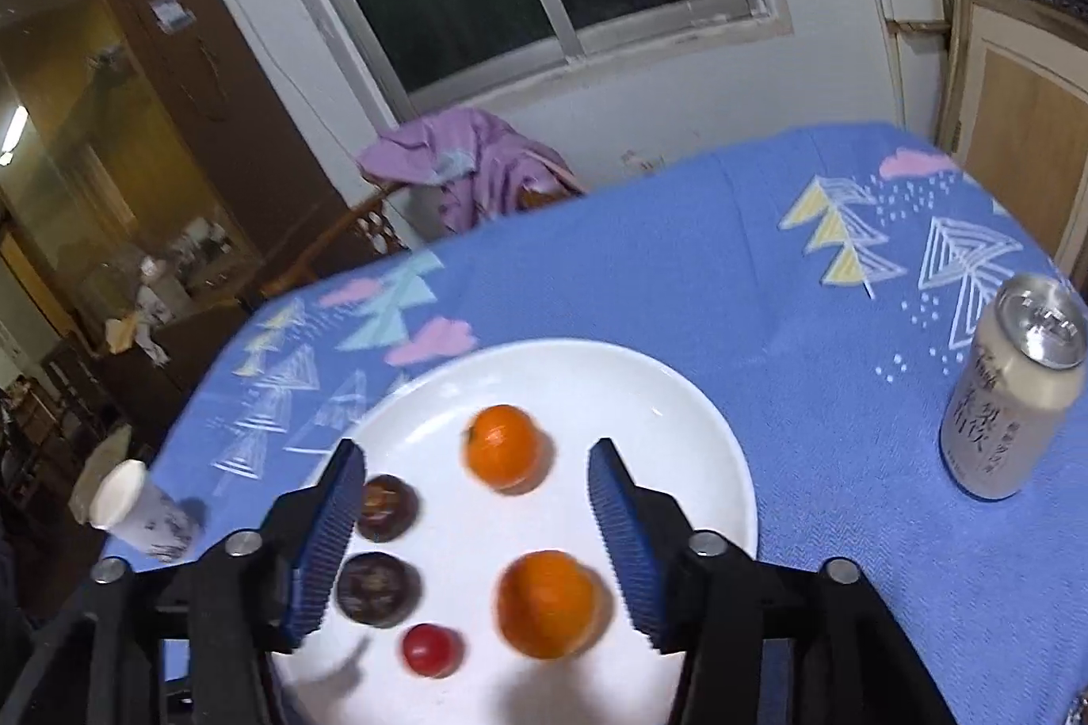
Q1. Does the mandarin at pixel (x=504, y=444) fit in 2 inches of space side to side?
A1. Yes

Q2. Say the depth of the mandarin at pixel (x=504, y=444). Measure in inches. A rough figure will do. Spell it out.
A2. Nine inches

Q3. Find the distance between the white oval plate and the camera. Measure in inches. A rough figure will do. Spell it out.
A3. Six inches

